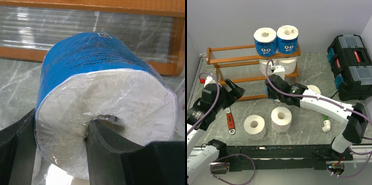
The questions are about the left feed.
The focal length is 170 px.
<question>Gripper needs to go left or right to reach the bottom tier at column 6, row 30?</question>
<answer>Left</answer>
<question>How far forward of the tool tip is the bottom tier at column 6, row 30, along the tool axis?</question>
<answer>25.3 centimeters</answer>
